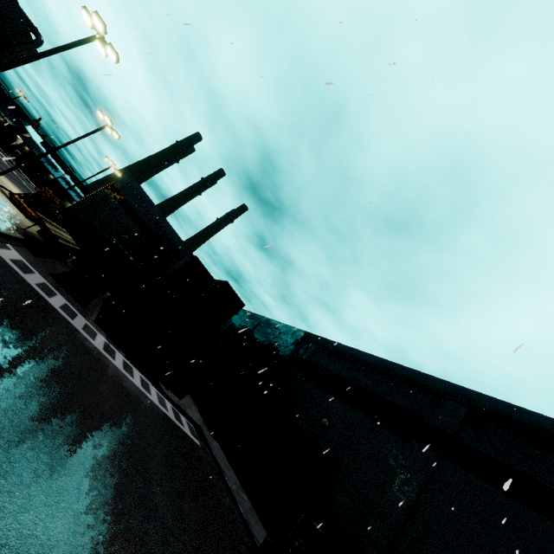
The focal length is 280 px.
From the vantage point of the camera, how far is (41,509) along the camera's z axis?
14.3 ft

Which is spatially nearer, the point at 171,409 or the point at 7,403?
the point at 7,403

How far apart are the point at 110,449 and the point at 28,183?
80.3 metres

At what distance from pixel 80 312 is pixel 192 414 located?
10052mm

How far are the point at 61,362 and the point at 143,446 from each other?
3837 mm

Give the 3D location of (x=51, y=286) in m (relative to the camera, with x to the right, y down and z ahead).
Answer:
(-11.80, 0.52, 14.49)

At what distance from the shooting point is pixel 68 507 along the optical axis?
4836 mm

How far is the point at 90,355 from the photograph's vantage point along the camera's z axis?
1166 centimetres

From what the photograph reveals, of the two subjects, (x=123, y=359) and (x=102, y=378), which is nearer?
(x=102, y=378)

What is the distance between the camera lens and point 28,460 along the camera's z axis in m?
4.86

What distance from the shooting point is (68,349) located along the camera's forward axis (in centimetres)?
1017

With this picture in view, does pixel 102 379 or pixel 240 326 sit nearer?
pixel 102 379

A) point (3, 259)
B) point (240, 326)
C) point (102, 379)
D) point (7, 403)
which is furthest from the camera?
point (240, 326)

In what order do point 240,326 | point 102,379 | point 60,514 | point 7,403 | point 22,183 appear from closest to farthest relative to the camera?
point 60,514 < point 7,403 < point 102,379 < point 240,326 < point 22,183

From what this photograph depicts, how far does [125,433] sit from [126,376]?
5546mm

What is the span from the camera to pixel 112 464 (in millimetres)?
6992

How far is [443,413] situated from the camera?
12953 mm

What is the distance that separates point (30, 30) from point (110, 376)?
59206 millimetres

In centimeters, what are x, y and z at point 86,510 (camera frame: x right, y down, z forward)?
(-353, 432, 512)

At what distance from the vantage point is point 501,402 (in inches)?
474

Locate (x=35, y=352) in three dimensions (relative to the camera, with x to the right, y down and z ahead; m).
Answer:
(-6.89, 2.16, 7.89)

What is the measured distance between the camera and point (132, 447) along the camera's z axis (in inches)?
338

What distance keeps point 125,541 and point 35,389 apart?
3.91 m
